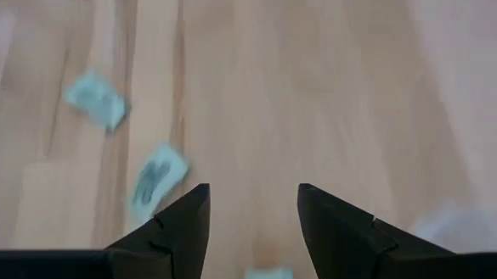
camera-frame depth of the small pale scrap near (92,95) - 24 cm
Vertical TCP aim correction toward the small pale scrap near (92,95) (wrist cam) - up
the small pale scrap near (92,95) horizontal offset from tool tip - left 13 cm
